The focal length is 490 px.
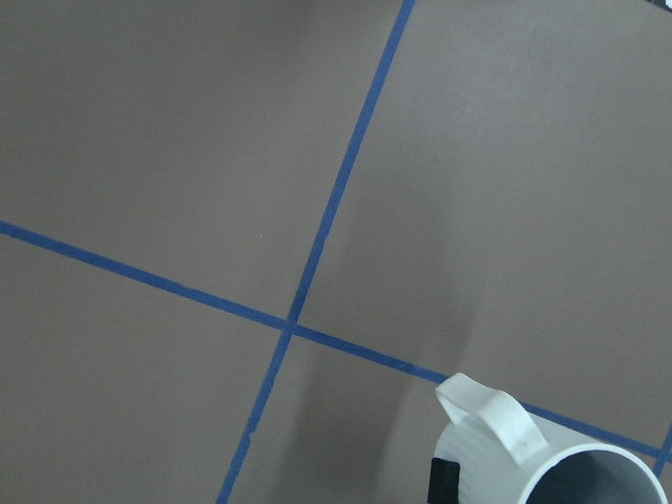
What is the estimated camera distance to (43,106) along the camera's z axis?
40.1 cm

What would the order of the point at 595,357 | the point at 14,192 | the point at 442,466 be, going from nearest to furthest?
the point at 442,466, the point at 14,192, the point at 595,357

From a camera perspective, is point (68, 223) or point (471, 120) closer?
point (68, 223)

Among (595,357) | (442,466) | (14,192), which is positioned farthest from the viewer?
(595,357)

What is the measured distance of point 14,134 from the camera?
39.9 centimetres

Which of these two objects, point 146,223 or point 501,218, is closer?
point 146,223

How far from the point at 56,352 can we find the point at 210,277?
0.143 meters

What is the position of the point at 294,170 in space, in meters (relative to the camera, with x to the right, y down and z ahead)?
(-0.037, -0.073, 0.426)

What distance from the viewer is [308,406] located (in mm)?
438

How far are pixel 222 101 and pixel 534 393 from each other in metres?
0.389

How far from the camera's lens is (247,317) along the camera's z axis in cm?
42.8

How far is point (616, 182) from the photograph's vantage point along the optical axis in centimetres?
45.8

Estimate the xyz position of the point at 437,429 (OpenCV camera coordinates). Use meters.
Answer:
(0.093, 0.162, 0.452)

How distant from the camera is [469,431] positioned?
0.875 ft

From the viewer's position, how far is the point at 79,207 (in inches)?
16.06

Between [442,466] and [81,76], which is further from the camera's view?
[81,76]

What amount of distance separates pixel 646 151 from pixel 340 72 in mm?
297

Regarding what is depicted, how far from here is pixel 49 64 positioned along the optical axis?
40.0cm

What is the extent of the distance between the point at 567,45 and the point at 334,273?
298mm

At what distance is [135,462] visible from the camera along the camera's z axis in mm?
423

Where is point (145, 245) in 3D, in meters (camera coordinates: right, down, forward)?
(-0.162, -0.008, 0.415)

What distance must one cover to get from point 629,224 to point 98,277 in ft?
1.587

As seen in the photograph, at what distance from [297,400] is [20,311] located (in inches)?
9.67
